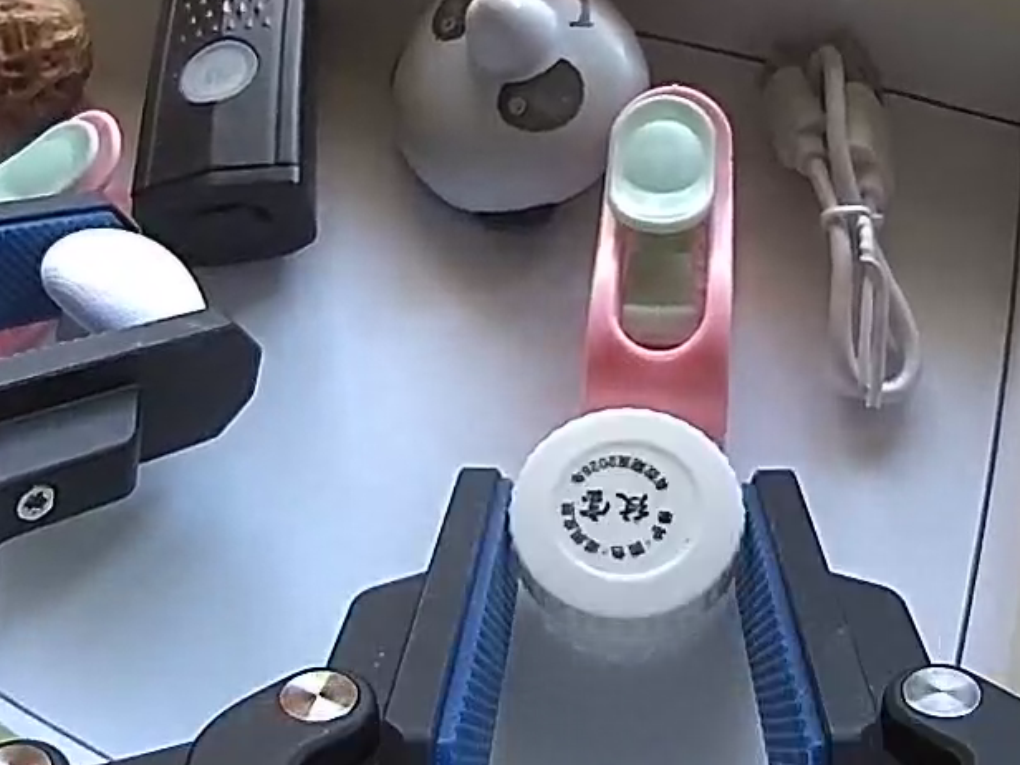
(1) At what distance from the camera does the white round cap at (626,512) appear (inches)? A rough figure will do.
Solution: 4 inches
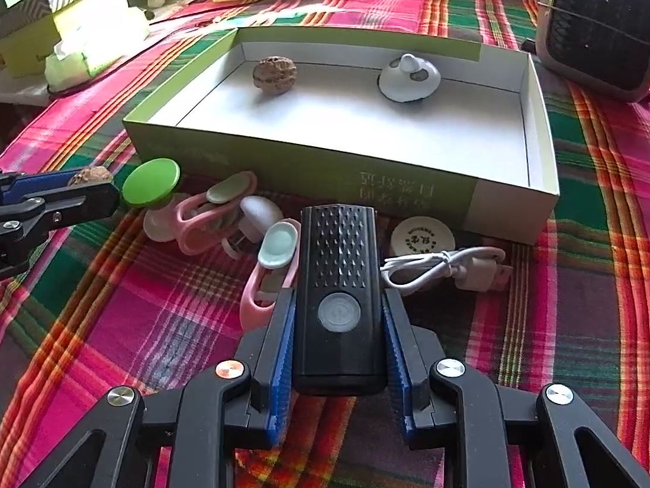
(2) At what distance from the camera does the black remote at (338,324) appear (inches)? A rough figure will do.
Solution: 4 inches
